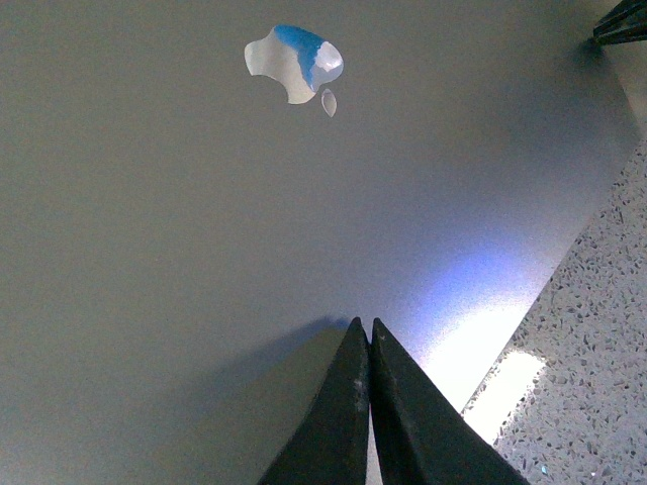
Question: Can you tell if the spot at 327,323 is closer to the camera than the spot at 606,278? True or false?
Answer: True

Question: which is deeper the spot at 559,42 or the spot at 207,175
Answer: The spot at 559,42

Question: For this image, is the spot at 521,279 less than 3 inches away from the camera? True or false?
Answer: False

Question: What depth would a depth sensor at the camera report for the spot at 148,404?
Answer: 3.6 inches

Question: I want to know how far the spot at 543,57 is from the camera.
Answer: 6.3 inches

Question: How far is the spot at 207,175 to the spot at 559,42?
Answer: 6.2 inches

